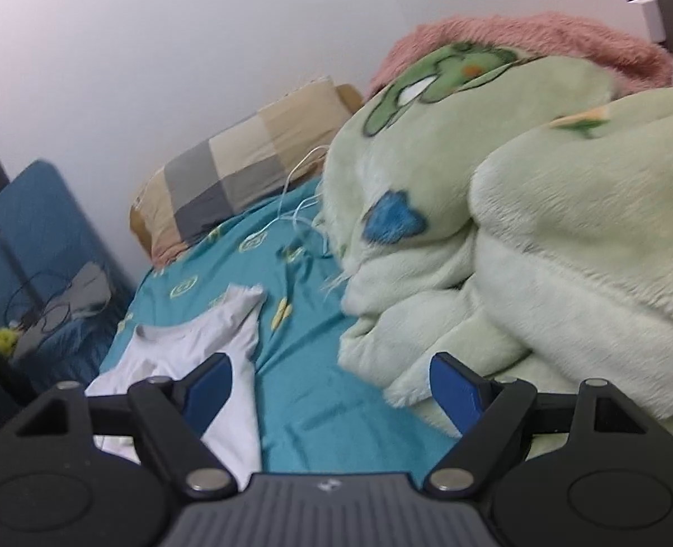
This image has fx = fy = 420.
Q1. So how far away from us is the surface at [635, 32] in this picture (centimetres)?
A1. 39.8

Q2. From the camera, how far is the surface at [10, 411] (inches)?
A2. 40.6

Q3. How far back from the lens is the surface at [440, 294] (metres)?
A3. 0.273

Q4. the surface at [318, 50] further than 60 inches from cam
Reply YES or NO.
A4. NO.

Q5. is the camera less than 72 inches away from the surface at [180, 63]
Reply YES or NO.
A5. YES.

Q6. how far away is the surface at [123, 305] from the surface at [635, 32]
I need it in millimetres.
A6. 1513

